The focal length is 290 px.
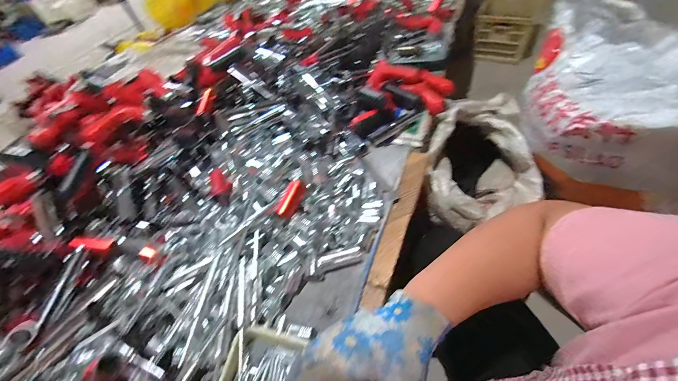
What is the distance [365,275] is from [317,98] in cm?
44.2

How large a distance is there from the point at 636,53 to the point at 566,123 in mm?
184

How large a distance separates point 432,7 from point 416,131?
0.647m

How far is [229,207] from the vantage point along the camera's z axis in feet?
1.581

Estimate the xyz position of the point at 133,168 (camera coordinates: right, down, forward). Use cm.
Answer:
(-43.4, -4.8, 60.3)

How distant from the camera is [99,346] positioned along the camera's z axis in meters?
0.390

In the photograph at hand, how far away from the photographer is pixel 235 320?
1.298 feet

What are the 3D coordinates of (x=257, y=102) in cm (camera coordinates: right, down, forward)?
(-19.7, -21.4, 69.2)

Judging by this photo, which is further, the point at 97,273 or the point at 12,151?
the point at 12,151

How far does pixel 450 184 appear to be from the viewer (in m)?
0.630

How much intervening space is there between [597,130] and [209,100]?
0.735 metres

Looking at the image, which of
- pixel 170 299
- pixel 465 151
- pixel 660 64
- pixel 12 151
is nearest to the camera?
pixel 170 299

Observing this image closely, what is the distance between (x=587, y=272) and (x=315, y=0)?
3.975 ft

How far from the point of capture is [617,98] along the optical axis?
47.4 centimetres

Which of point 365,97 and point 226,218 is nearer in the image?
point 226,218

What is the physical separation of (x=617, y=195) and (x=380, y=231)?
419 mm

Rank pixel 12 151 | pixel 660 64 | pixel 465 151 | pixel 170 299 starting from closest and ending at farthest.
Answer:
pixel 170 299, pixel 660 64, pixel 12 151, pixel 465 151

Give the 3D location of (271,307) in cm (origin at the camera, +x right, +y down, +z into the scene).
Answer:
(-10.0, 17.4, 42.3)

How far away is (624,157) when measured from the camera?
1.497 ft

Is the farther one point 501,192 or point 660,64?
point 501,192

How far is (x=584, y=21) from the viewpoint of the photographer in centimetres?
59.3

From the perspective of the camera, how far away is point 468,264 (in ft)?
1.110

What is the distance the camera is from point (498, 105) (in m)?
0.766
